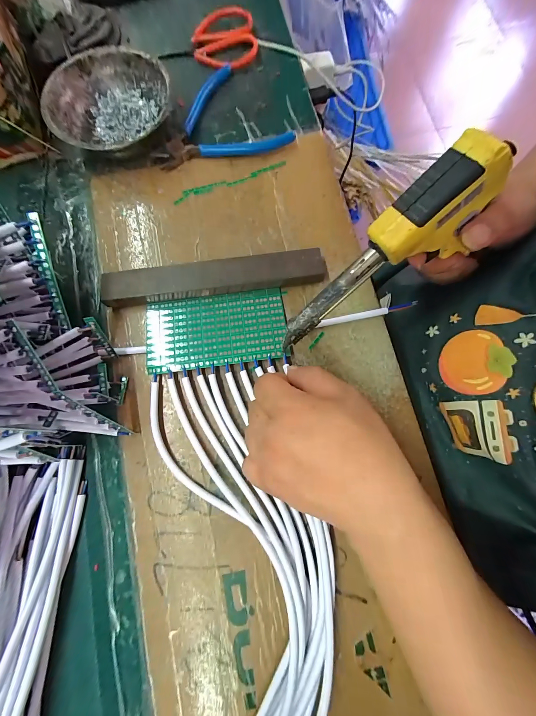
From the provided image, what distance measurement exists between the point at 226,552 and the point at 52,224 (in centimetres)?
36.4

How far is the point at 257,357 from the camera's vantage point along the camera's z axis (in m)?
0.254

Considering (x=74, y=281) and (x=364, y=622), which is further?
(x=74, y=281)

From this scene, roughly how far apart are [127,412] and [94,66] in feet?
1.209

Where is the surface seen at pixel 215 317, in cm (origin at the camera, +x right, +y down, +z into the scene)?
(-4.9, -3.8, 26.7)

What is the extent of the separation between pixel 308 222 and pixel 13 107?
0.312m

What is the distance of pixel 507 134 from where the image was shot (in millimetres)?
1904

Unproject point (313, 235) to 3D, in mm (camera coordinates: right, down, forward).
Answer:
(47, -126, 291)

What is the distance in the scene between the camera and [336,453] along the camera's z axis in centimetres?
16.2

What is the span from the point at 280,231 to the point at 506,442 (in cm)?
25.7

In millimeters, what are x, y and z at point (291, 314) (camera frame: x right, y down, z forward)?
(23, -42, 276)

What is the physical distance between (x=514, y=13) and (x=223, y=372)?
108.89 inches

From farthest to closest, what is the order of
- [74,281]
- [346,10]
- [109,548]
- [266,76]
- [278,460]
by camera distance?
1. [346,10]
2. [266,76]
3. [74,281]
4. [109,548]
5. [278,460]

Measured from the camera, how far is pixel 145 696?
0.216m

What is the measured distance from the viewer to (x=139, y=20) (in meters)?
0.352

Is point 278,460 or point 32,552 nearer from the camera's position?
point 278,460

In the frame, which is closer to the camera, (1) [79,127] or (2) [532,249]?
(2) [532,249]

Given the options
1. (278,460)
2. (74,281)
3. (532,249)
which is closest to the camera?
(278,460)

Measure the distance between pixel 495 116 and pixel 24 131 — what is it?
2671mm

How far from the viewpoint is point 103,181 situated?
1.004 ft

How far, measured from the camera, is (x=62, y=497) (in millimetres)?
237

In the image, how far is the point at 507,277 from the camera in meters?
0.214

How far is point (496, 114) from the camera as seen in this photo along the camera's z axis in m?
1.831
